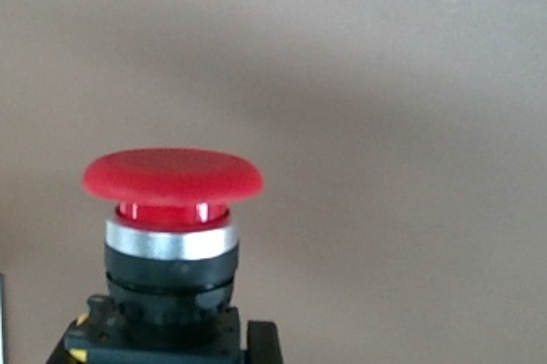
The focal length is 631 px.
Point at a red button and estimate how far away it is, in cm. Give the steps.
Location: (172, 174)
Endpoints: (86, 189), (260, 189)
Apparent size = 260 - 86 = 174 px
Real size: about 4.1 cm
Distance from the camera = focal length * real size / apparent size = 631 * 4.1 / 174 = 14.9 cm
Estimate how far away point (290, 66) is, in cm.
41.3
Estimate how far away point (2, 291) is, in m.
0.497
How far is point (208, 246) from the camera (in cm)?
13.6
